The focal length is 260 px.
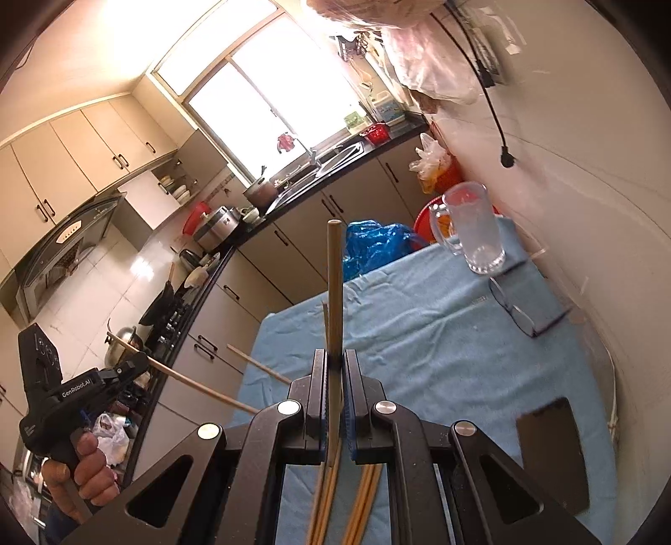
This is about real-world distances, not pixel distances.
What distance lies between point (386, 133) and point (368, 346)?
1219 millimetres

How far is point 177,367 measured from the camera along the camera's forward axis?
39.32 inches

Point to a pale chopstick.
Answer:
[334,289]

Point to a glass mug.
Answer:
(472, 227)

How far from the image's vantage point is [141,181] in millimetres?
1333

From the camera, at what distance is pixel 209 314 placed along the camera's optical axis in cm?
129.4

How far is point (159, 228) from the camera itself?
4.997ft

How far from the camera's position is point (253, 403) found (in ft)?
1.764

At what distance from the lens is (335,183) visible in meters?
1.341

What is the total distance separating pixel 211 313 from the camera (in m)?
1.306

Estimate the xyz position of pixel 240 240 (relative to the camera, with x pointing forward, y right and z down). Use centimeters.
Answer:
(164.8, -61.5, -33.7)

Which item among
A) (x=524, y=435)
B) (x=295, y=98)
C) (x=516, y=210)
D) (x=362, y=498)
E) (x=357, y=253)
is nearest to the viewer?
(x=524, y=435)

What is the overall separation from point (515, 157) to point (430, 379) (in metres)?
0.523

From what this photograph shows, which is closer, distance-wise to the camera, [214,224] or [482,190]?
[482,190]

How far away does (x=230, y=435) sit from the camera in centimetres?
7.1

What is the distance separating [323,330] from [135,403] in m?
1.021

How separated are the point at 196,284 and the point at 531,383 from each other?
5.456ft

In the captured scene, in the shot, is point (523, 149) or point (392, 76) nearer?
point (523, 149)

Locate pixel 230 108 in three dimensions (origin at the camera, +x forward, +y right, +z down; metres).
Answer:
(1.538, -0.786, -1.416)
